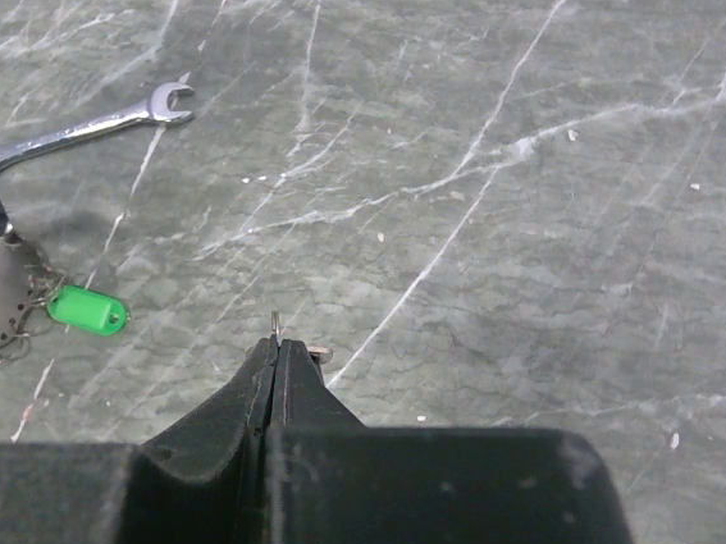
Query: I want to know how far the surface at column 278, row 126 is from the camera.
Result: 37cm
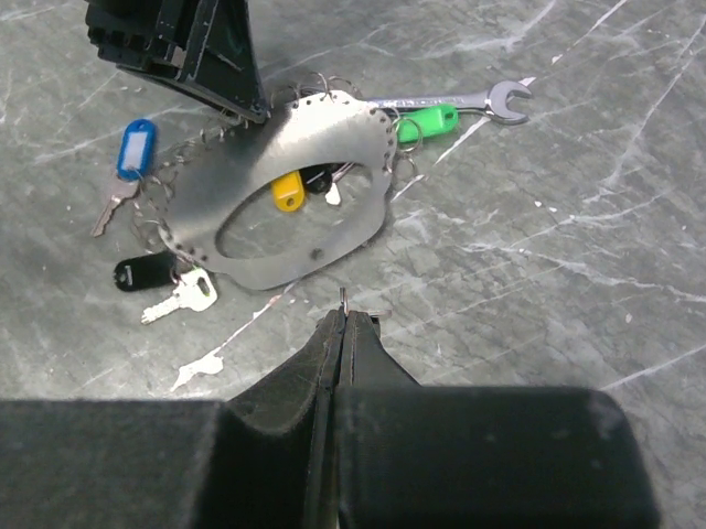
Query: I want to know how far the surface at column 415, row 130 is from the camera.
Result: 33cm
